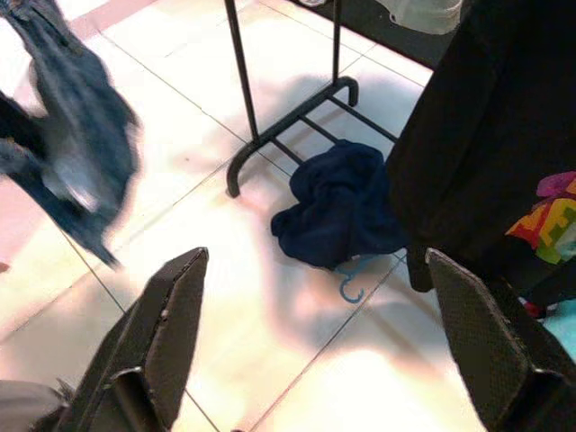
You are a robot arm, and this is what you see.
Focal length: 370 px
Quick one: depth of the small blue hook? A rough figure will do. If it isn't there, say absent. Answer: The small blue hook sits about 78 cm away.
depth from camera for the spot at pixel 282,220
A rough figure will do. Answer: About 84 cm.
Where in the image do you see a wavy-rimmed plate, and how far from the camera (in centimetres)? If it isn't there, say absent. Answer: absent
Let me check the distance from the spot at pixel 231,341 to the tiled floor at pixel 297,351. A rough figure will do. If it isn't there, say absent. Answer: About 14 cm, straight-line.
